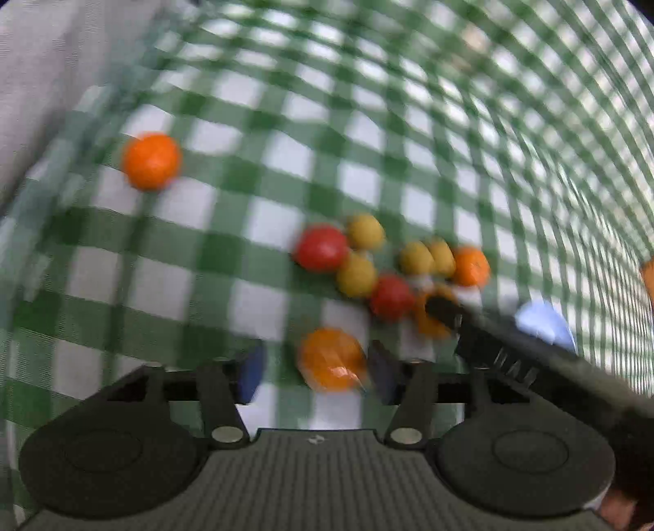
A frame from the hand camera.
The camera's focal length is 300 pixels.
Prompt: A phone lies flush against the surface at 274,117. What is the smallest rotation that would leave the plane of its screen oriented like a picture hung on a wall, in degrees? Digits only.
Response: 90

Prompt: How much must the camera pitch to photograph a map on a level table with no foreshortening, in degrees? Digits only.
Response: 29

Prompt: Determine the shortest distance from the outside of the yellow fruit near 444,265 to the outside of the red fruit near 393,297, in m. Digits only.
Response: 0.046

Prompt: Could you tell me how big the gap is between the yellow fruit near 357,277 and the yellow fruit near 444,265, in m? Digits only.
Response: 0.065

